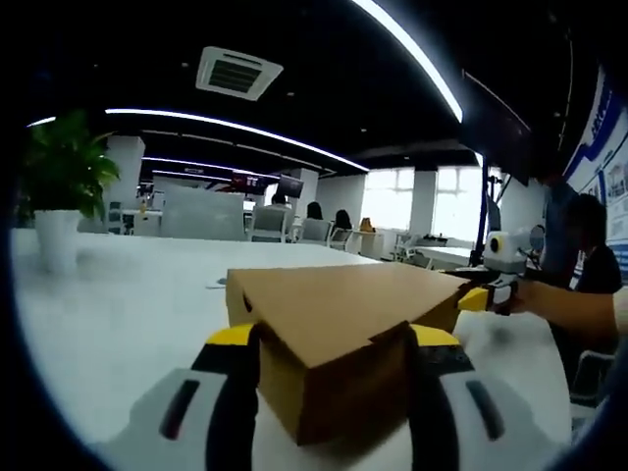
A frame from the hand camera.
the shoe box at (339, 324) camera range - 11 cm
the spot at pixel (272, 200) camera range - 285 cm
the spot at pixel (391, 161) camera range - 539 cm
